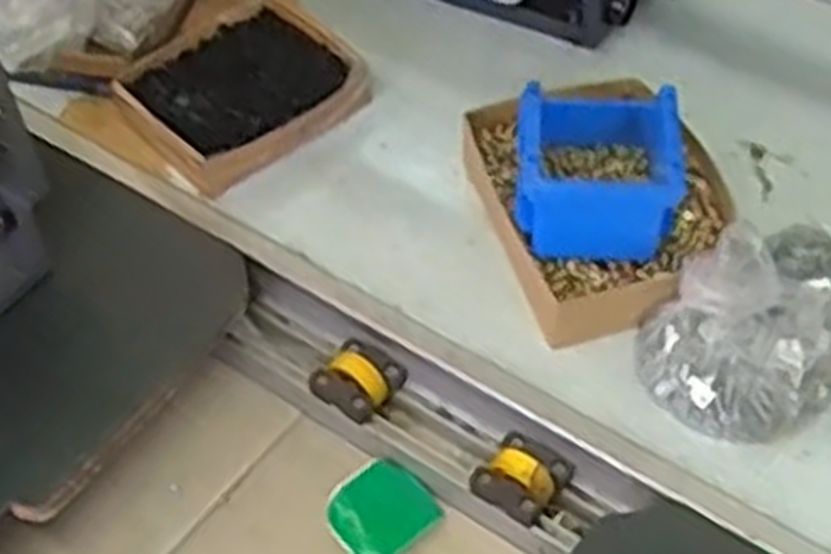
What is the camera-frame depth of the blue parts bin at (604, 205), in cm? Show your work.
Edge pixels: (599, 96), (599, 262)
Physical size across the view: about 11.8 cm
Size in pixels = 262 - 96 = 166 px
Focal length: about 1200 px
Depth = focal length * physical size / size in pixels = 1200 * 11.8 / 166 = 85.3 cm
